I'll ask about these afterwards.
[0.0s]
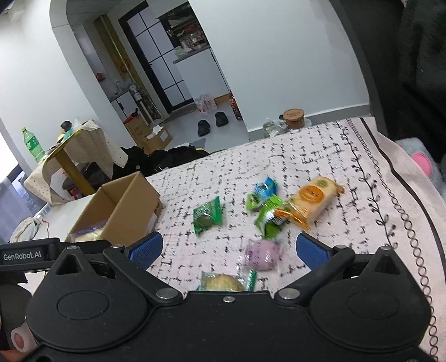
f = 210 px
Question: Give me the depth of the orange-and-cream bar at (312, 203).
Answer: 0.24 m

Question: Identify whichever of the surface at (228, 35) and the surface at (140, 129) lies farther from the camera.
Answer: the surface at (140, 129)

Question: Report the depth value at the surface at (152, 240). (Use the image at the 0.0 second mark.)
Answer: 0.11 m

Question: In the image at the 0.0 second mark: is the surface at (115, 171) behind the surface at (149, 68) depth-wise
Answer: no

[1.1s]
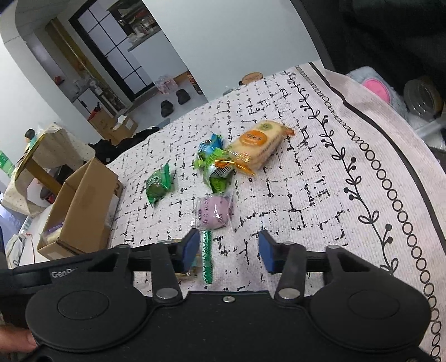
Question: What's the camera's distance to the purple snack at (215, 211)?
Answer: 0.24 m

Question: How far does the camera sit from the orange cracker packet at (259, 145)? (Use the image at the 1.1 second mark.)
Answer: 0.23 m

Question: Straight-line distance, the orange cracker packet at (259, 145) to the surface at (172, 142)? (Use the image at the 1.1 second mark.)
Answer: 0.23 m

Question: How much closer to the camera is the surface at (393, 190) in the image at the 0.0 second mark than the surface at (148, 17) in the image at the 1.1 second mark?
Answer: 1.68 m

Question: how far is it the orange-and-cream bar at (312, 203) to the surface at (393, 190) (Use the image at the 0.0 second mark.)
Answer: 0.12 m

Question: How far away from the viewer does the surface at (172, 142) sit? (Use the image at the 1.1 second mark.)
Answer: 0.40 m

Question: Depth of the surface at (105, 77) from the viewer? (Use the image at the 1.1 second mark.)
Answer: 2.54 m

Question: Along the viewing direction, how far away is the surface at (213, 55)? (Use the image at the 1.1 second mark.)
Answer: 1.14 m

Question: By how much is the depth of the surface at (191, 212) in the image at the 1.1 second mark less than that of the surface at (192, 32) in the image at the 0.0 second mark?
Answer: 2.01 m

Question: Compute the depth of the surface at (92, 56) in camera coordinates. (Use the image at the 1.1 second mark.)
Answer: 2.23 m

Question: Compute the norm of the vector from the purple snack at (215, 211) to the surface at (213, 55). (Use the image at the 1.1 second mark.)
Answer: 1.24 m

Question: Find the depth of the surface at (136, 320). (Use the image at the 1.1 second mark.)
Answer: 0.04 m

